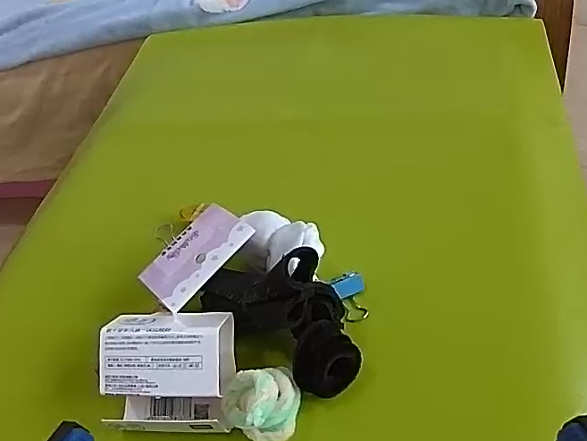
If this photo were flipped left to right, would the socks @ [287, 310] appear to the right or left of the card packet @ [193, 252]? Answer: Left.
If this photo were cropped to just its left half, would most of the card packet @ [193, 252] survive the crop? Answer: Yes.
